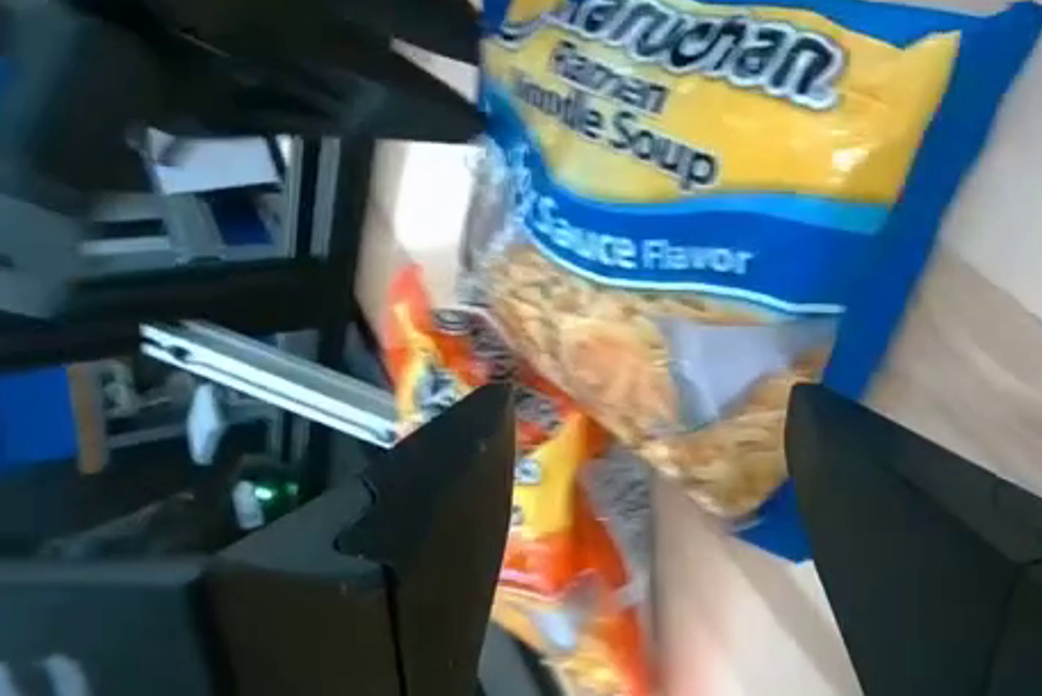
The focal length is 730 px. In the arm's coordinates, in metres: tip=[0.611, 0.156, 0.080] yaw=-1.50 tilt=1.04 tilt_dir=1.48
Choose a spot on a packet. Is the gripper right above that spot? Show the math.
Packet: pixel (742, 117)
Spot straight below the gripper: (937, 344)
Gap right in the image: about -0.025 m
Gap up in the image: about 0.044 m
Image right, in the arm's axes = (cos(yaw), sin(yaw)) = (cos(-1.50), sin(-1.50)) = (0.071, -0.997)
Image up, in the arm's axes = (-sin(yaw), cos(yaw)) = (0.997, 0.071)
Move = gap right * image right + gap up * image up = -0.025 * (0.071, -0.997) + 0.044 * (0.997, 0.071) = (0.042, 0.028) m
Target = tip + move = (0.611, 0.156) + (0.042, 0.028) = (0.653, 0.184) m
Length of the move = sqrt(0.042^2 + 0.028^2) = 0.050 m
Lined up (within 0.02 m)? 0.050 >= 0.02, so no
